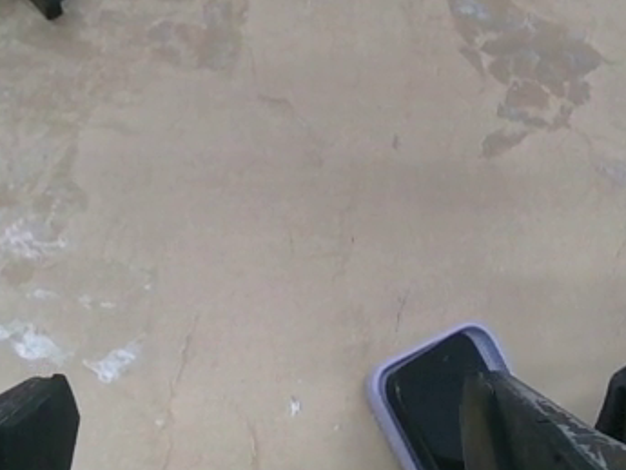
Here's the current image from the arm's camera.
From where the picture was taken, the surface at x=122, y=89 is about 0.402m away.
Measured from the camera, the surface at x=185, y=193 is 0.393m away.
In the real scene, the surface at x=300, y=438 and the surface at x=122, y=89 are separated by 0.197m, point to point.
